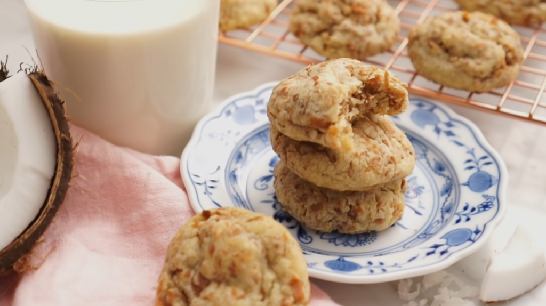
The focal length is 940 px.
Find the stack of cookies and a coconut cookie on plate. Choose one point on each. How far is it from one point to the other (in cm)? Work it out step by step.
Stack of cookies: at (341, 146), depth ≈ 41.1 cm
Coconut cookie on plate: at (354, 163), depth ≈ 42.9 cm
Gap across the image ≈ 1.1 cm
Depth gap = 42.9 - 41.1 = 1.8 cm
Total distance = sqrt(gap across the image^2 + depth gap^2) = sqrt(1.1^2 + 1.8^2) = 2.1 cm
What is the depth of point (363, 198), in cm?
45.3
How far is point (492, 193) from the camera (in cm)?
47.5
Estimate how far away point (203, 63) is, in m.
0.516
